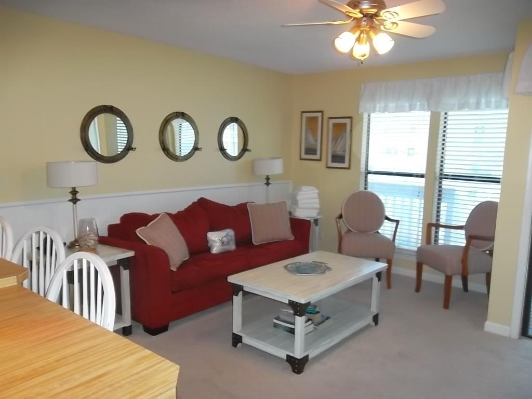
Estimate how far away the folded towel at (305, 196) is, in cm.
488.5
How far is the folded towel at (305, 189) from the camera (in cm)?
487.6
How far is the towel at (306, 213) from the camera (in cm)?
491.2
